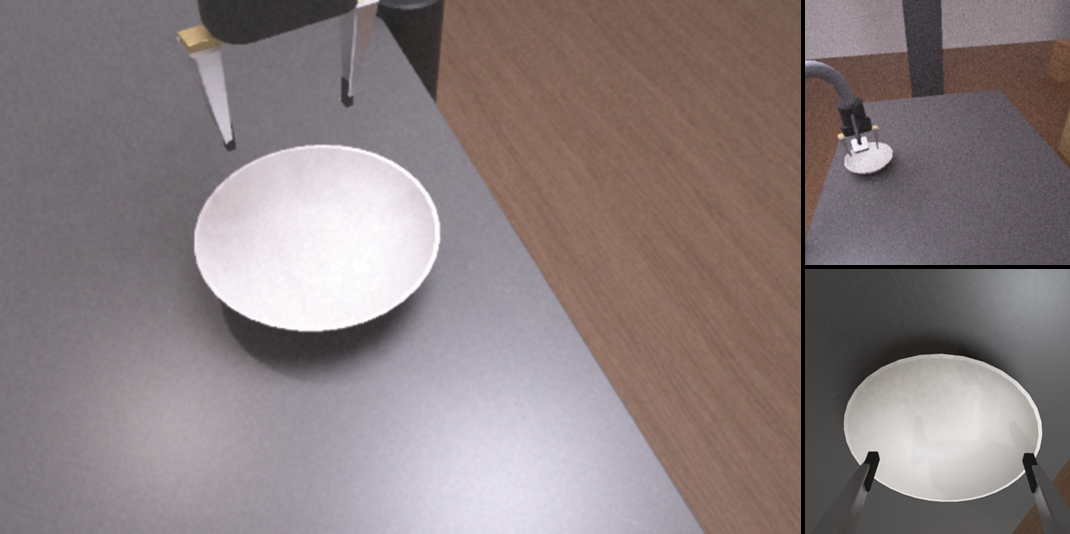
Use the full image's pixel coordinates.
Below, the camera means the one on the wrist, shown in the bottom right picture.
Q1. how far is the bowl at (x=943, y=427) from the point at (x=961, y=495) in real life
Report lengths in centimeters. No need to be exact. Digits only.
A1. 8

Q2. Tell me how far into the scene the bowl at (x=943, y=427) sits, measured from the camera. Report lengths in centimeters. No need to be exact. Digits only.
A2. 25

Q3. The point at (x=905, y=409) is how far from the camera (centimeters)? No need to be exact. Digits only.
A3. 24

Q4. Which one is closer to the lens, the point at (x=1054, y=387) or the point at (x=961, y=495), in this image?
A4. point at (x=1054, y=387)

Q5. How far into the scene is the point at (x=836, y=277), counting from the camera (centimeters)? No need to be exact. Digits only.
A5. 19

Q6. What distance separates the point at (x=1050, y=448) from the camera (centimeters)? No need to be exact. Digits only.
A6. 27

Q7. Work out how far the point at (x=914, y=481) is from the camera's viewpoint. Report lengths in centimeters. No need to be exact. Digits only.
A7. 27

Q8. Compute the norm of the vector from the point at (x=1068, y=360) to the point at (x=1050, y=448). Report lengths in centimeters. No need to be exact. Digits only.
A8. 11

